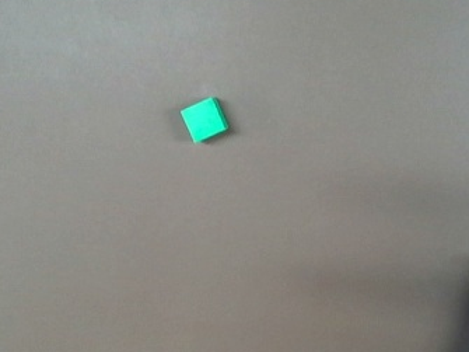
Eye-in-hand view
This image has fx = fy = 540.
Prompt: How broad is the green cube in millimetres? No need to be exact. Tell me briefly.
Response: The green cube: about 38 mm.

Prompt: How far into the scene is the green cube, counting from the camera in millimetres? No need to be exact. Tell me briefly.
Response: Roughly 540 mm from the viewpoint.

